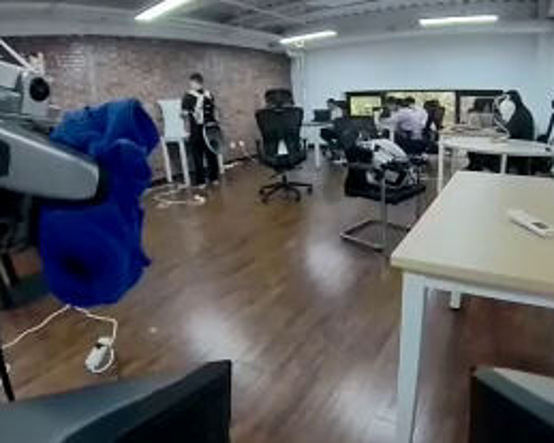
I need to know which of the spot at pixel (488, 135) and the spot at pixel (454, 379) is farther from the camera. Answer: spot at pixel (488, 135)
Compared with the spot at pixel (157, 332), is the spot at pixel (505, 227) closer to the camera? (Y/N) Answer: Y
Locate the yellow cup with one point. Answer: No yellow cup in view
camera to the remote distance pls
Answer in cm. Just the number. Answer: 64
